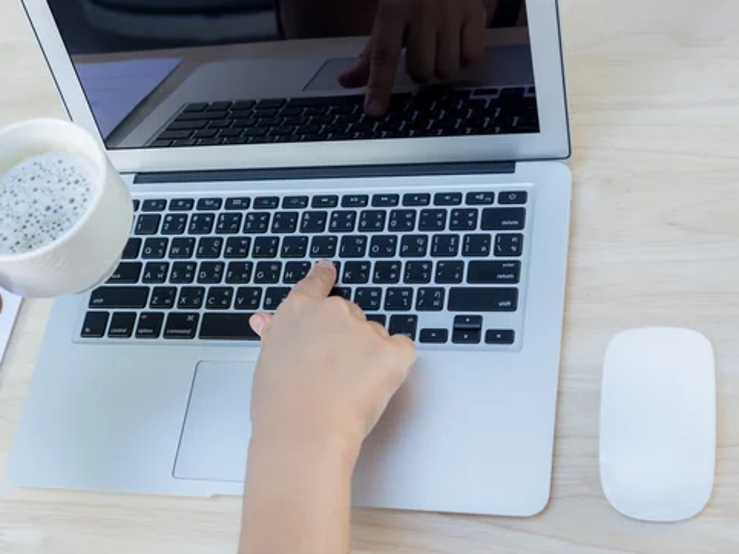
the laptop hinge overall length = 9 in.
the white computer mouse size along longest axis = 4 in.
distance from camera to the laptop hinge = 40 in.
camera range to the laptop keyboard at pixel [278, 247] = 39 in.
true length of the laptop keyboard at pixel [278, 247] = 11 in.
